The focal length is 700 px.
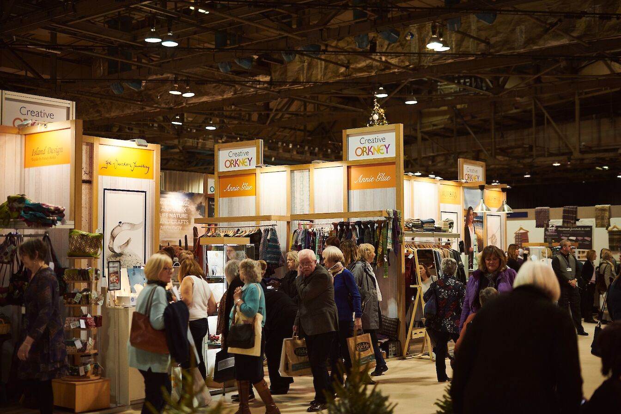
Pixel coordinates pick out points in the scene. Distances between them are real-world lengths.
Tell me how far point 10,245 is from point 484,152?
1595 centimetres

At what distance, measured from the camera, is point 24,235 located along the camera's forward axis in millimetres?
6562

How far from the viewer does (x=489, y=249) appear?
6.16 metres

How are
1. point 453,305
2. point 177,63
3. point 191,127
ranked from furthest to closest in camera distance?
point 191,127, point 177,63, point 453,305

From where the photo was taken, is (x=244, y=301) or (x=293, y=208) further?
(x=293, y=208)

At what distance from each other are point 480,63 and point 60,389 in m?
8.67

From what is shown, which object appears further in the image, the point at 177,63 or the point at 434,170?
the point at 434,170

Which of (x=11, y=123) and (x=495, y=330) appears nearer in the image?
(x=495, y=330)

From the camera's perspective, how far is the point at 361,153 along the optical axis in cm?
970

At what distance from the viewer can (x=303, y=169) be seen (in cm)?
1041

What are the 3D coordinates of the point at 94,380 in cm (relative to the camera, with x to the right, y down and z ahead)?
(-192, 153, 620)

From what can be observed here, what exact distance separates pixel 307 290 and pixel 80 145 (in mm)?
2574

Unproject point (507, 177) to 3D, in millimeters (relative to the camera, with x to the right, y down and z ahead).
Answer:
(7256, -1100, 25828)

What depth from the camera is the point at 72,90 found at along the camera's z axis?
1389 cm

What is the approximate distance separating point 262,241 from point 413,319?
2257 mm

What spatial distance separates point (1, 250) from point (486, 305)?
4992mm

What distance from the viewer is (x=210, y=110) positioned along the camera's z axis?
16391 millimetres

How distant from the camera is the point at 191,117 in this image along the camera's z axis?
18516 millimetres

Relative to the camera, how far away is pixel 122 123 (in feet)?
56.1

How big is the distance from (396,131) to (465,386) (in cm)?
653

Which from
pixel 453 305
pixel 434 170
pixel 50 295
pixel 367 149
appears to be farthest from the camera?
pixel 434 170

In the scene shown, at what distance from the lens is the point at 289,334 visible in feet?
22.7

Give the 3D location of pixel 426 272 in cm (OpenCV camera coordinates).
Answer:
(156, 88, 941)
